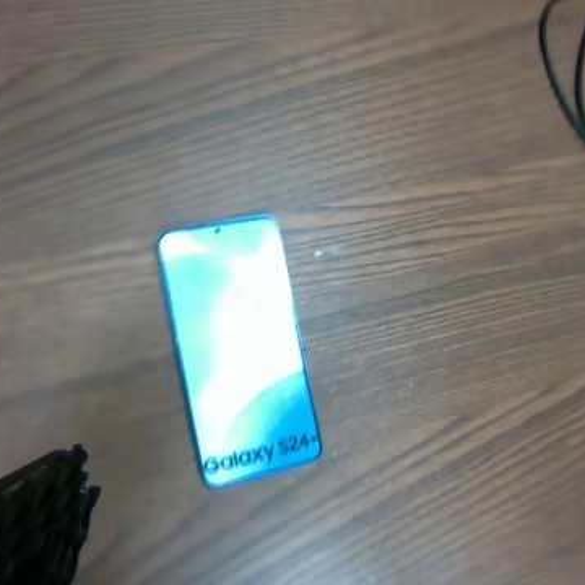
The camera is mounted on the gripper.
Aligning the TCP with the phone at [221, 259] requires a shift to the left.
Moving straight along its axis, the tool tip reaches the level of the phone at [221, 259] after 237 millimetres.
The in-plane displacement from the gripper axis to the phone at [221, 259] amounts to 75 millimetres to the left and 55 millimetres down.
